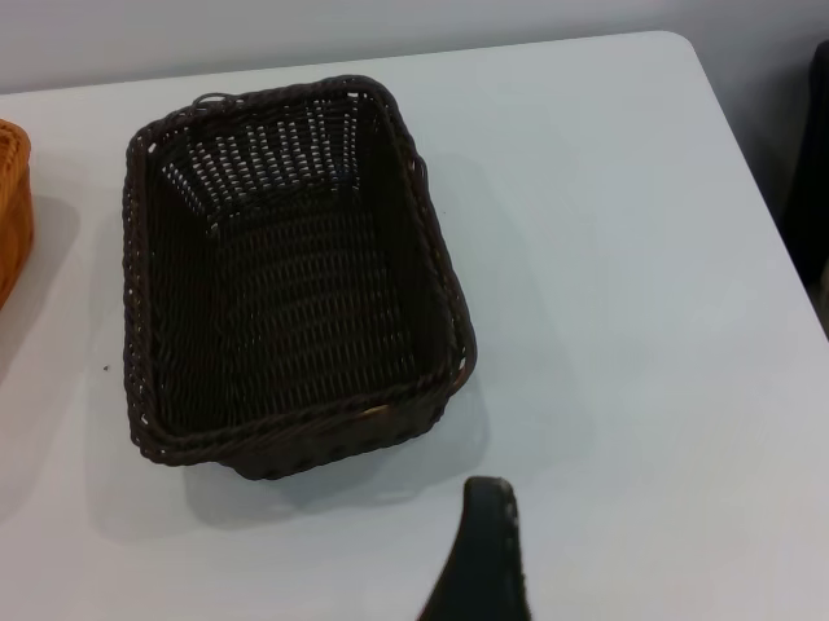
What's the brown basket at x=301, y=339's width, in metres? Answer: Somewhere near 0.212 meters.
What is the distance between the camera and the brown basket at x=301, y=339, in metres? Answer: Close to 0.596 meters.
